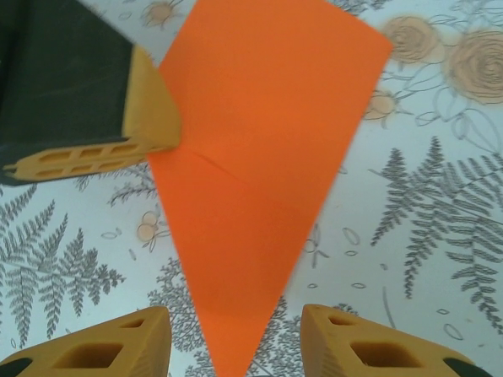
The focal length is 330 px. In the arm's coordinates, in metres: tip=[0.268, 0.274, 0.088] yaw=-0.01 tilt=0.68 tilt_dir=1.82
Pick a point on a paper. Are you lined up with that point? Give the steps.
Paper: pixel (271, 97)
Where the gripper would land if lowered straight down: (264, 299)
Error right in the picture ≈ 0.007 m
Error up in the picture ≈ 0.097 m
Picture right, in the arm's axes = (cos(yaw), sin(yaw)) = (cos(-0.01), sin(-0.01)) = (1.000, -0.010)
Picture up, in the arm's axes = (-sin(yaw), cos(yaw)) = (0.010, 1.000)
Move = error right × picture right + error up × picture up = 0.007 × (1.000, -0.010) + 0.097 × (0.010, 1.000) = (0.008, 0.097) m
Goal = tip + move = (0.268, 0.274) + (0.008, 0.097) = (0.276, 0.371) m
Distance to move = √(0.008² + 0.097²) = 0.097 m
Lined up (within 0.02 m)? 0.097 ≥ 0.02, so no
